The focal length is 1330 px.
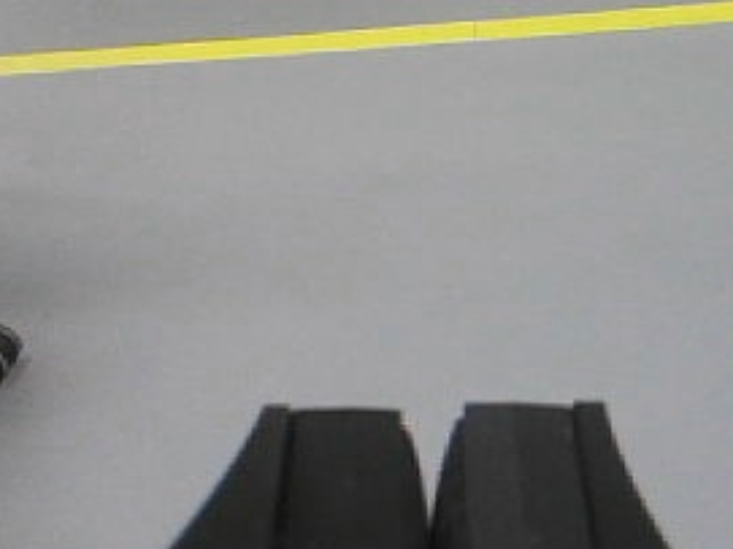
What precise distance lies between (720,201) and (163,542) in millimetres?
706

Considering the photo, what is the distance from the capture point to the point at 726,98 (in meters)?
1.641

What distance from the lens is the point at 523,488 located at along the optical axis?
0.114 m

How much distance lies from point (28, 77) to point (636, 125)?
87.7 centimetres

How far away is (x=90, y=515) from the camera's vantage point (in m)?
1.299

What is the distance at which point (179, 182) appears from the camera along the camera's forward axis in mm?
1682

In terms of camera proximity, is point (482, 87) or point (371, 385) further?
point (482, 87)

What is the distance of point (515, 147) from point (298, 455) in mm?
1528

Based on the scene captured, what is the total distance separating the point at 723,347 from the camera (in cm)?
132.9

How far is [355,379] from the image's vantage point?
4.510ft

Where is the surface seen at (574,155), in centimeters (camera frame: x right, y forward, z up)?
(25.1, 159.8, 14.3)

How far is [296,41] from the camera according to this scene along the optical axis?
1903mm

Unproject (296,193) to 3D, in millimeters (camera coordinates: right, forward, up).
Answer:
(-85, 1631, 99)

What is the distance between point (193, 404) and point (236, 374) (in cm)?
5.5

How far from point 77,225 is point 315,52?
1.437 feet

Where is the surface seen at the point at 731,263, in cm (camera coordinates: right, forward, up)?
(38.9, 142.0, 1.1)

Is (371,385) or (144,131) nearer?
(371,385)

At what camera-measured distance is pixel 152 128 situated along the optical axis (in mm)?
1785

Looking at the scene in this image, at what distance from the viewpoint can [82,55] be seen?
1.964m

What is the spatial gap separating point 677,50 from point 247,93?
581 millimetres
